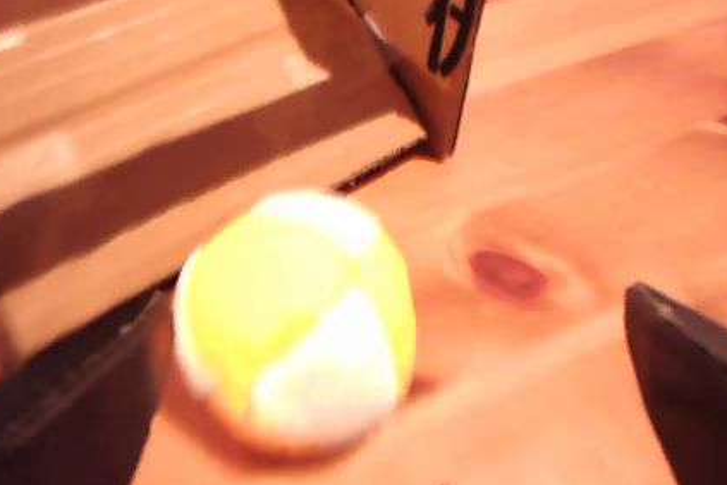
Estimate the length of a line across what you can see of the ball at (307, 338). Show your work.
Actual span ~ 5.5 cm
Endpoints: (228, 226), (371, 428)
Span in the image = sqrt((371 - 228)**2 + (428 - 226)**2) = 247 px
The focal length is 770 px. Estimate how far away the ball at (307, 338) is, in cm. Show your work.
Depth = focal length * actual span / span in the image = 770 * 5.5 / 247 = 17.1 cm
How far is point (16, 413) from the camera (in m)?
0.088
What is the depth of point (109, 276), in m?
0.197
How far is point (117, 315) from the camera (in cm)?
11.9
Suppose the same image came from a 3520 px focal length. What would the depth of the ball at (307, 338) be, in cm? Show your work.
Depth = focal length * actual span / span in the image = 3520 * 5.5 / 247 = 78.4 cm
